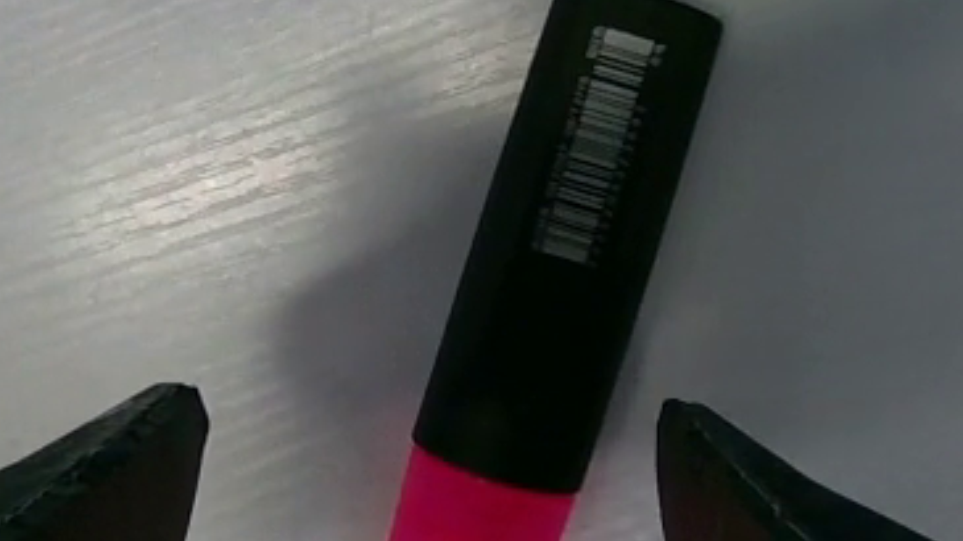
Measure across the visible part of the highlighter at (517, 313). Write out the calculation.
Actual span ≈ 2.6 cm
Opposite edges: (458, 295), (624, 347)
Apparent span = sqrt((624 - 458)^2 + (347 - 295)^2) = 174 px
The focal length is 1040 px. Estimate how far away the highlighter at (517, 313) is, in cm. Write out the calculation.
Depth = focal length * actual span / apparent span = 1040 * 2.6 / 174 = 15.5 cm
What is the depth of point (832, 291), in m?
0.158
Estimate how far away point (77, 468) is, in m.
0.110
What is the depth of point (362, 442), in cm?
17.4
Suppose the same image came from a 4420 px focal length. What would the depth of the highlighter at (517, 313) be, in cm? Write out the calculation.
Depth = focal length * actual span / apparent span = 4420 * 2.6 / 174 = 66.0 cm
